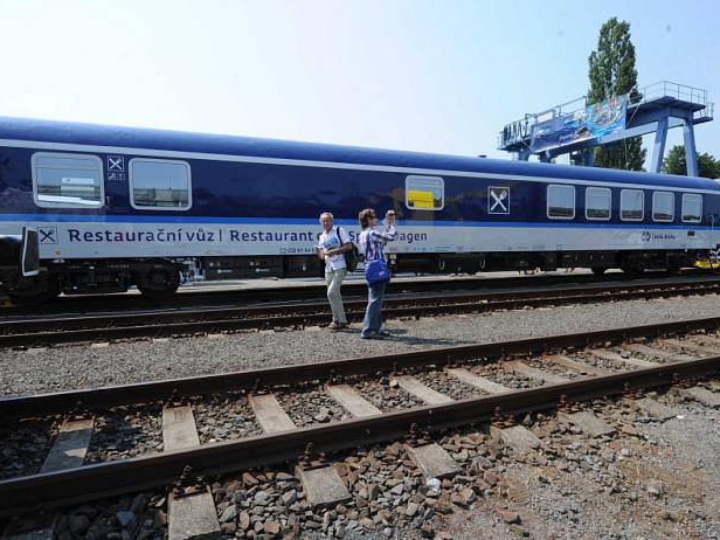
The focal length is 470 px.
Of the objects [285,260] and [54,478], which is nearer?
[54,478]

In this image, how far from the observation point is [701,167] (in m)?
48.0

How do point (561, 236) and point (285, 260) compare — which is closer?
point (285, 260)

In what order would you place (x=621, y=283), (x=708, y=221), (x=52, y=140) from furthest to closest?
(x=708, y=221)
(x=621, y=283)
(x=52, y=140)

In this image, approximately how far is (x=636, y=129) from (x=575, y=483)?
111ft

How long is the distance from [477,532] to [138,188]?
361 inches

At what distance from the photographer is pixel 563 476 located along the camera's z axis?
3.09 meters

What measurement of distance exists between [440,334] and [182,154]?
6.55 m

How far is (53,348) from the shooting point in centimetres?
617

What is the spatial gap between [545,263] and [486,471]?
11.6 meters

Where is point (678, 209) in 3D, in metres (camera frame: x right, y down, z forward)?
(10.70, -2.02, 15.45)

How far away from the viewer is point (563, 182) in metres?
13.6

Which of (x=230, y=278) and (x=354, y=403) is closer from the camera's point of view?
(x=354, y=403)

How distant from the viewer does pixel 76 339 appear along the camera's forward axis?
6.54 metres

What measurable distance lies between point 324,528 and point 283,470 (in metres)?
0.62

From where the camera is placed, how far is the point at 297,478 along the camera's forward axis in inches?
118

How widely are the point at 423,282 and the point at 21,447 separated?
11.3 metres

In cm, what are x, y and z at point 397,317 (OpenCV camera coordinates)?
(66, 82, 813)

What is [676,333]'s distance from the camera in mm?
6553

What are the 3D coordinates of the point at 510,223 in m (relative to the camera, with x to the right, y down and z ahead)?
(4.18, -1.28, 12.97)

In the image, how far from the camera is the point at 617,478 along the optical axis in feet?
10.0

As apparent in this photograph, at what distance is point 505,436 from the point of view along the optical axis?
3.54m

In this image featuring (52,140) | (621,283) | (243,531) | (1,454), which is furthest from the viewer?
(621,283)
